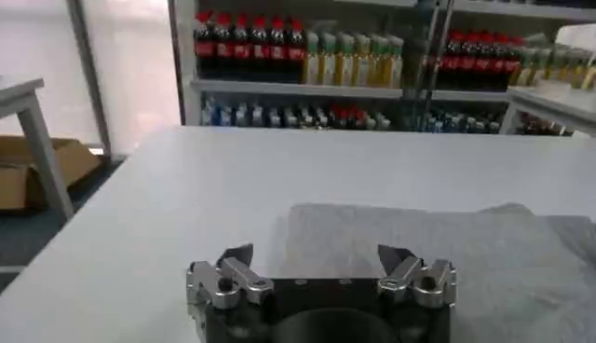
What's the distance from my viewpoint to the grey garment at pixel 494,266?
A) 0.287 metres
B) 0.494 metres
A
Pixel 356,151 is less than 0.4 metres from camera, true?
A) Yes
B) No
B
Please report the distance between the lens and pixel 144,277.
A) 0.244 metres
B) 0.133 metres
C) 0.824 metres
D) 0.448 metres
A
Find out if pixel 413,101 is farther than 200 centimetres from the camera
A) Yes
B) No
B
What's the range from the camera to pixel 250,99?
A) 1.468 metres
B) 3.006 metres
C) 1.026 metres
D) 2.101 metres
A
